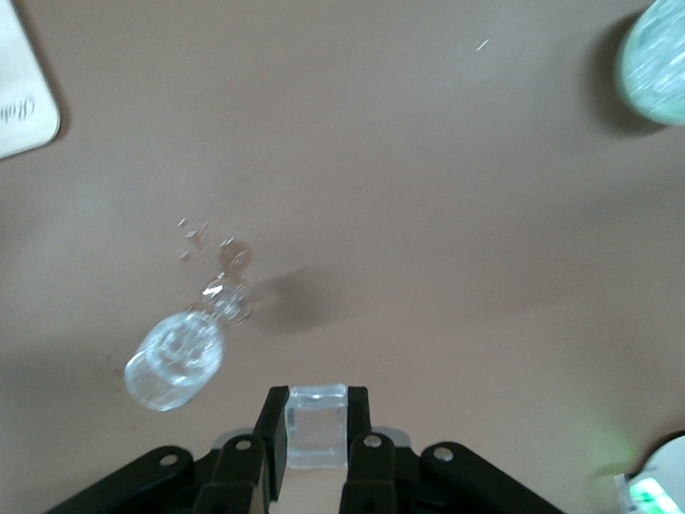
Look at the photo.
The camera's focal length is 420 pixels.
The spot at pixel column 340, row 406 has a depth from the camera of 15.0 centimetres.
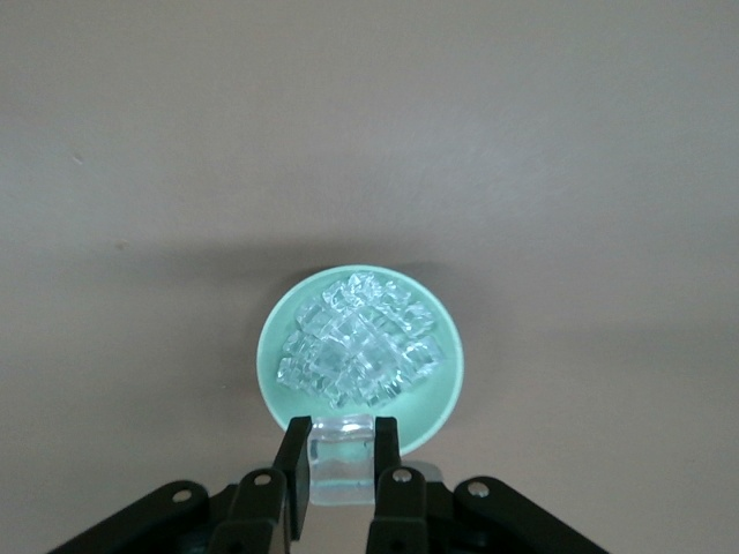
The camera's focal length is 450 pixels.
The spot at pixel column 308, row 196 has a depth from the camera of 32.6 centimetres.
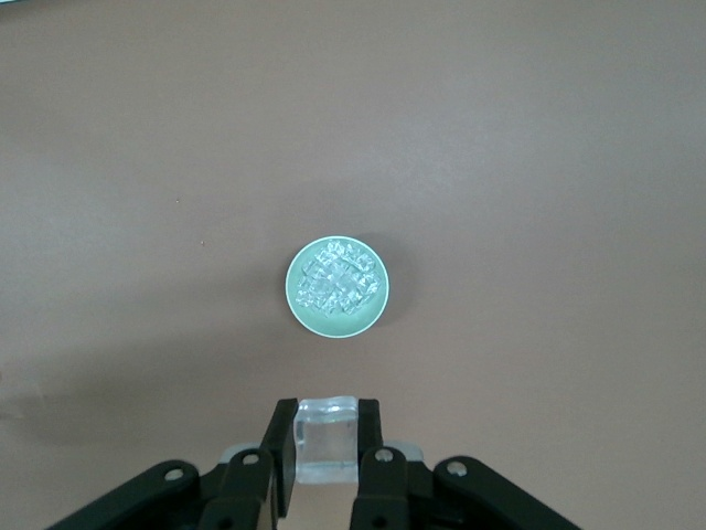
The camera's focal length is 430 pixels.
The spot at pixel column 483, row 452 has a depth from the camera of 63.5 centimetres.
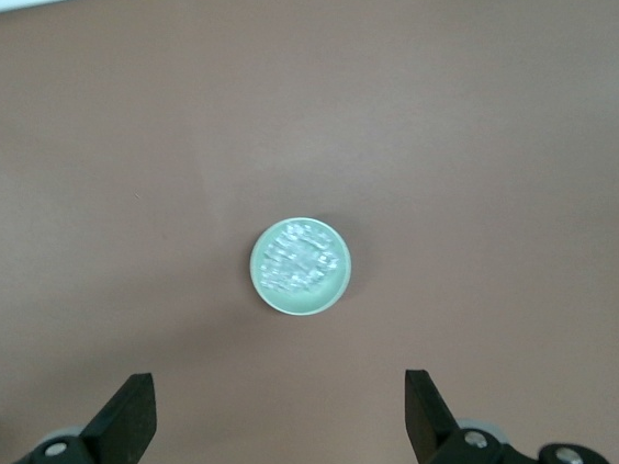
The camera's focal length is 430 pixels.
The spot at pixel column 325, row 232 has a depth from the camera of 59.1 centimetres.
